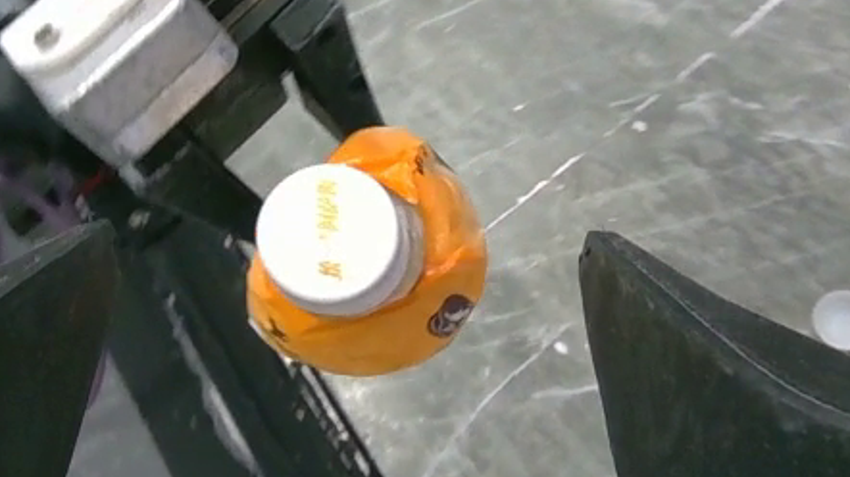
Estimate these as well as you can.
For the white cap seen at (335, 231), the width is 35 millimetres.
